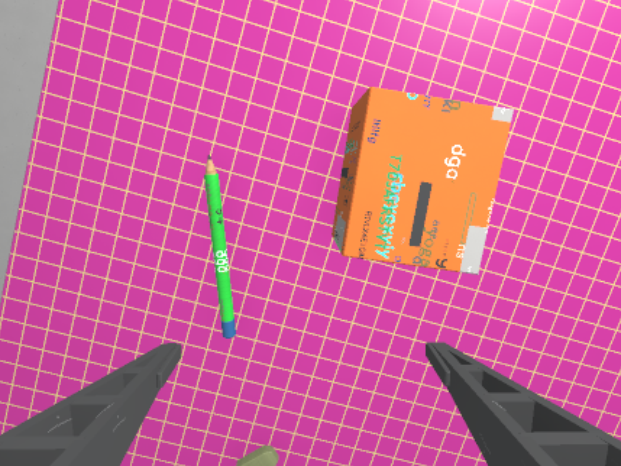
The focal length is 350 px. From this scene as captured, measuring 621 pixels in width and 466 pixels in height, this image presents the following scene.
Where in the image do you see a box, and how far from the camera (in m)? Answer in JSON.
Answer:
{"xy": [419, 180], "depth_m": 0.210}

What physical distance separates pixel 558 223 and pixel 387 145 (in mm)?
187

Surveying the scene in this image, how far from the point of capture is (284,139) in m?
0.274

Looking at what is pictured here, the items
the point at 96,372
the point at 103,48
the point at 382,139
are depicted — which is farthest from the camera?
the point at 96,372

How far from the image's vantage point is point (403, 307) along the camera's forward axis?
30.2 centimetres

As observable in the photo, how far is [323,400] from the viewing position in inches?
12.37

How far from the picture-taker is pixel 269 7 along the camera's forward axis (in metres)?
0.256

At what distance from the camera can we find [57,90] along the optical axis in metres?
0.262

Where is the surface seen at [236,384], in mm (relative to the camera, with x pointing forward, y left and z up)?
(309, 63, -129)

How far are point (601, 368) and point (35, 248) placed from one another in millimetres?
488

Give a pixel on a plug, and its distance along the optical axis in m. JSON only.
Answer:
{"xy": [254, 465], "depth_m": 0.311}

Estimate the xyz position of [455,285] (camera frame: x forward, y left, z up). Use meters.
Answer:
(0.300, -0.121, -0.044)

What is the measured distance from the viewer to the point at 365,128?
20.3 cm

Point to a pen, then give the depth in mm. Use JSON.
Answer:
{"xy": [219, 251], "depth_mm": 277}

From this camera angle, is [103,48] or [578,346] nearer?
[103,48]

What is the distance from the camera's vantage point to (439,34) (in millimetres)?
264

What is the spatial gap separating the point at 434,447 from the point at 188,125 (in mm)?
348

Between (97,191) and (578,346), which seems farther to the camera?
(578,346)

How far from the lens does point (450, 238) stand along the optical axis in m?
0.216

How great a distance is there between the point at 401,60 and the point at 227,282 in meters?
0.220
